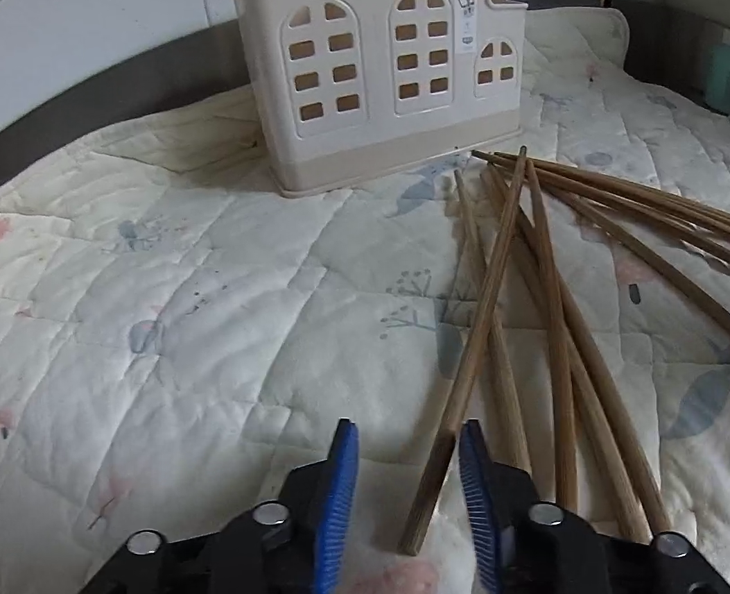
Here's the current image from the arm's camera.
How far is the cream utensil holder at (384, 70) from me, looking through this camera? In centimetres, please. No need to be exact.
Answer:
23
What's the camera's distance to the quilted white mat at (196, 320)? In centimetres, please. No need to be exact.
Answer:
19
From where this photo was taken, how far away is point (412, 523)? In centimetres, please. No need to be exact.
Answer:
11
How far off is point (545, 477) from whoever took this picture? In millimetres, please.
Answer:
118
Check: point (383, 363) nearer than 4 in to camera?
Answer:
no
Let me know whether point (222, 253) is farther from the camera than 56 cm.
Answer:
no
